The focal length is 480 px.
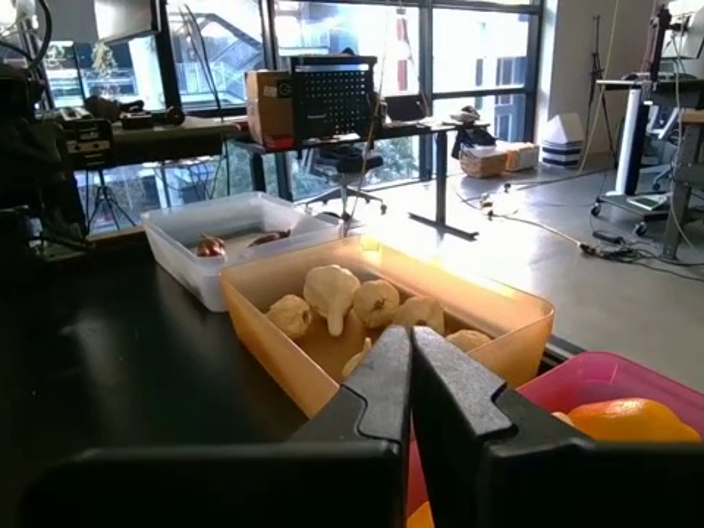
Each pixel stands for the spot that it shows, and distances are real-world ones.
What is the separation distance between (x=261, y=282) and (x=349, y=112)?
7.699 feet

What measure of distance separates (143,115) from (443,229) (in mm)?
2817

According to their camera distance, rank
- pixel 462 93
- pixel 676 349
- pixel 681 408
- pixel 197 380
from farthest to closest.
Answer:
pixel 462 93 → pixel 676 349 → pixel 197 380 → pixel 681 408

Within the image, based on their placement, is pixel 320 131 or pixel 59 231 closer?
pixel 59 231

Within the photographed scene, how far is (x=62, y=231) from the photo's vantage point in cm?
72.8

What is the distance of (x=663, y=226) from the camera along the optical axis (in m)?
3.398

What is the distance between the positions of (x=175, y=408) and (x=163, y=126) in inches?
35.24

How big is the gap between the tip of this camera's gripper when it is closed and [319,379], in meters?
0.200

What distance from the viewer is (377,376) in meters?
0.078

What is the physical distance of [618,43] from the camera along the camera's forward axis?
17.443 ft

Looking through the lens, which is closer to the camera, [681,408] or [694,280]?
[681,408]

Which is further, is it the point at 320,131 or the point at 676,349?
the point at 320,131

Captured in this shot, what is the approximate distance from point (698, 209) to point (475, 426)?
3717 mm

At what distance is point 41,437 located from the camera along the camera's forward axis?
13.80 inches

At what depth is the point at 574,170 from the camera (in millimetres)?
5525

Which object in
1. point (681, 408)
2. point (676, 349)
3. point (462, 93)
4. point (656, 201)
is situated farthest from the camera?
point (462, 93)

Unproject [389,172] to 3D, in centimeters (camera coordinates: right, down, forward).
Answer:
(37.7, -90.8, 473.9)

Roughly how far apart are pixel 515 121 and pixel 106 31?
5.325 m

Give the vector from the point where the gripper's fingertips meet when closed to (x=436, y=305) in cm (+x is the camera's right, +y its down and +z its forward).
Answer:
(6.1, 1.8, 31.6)

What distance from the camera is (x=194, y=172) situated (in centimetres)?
339.4

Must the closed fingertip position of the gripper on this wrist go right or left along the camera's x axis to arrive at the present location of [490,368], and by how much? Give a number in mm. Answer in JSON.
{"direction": "right", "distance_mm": 79}

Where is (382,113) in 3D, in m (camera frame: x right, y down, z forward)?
(0.185, -0.904, 2.871)

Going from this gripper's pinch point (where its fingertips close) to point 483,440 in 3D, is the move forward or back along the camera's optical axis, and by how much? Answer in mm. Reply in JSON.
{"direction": "back", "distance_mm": 50}

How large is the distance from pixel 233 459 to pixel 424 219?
3946 mm

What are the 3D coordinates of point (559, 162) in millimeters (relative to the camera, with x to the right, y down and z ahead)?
(2528, -1238, 5701)

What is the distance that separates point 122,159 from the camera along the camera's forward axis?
1.012 metres

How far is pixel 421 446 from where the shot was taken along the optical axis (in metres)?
0.090
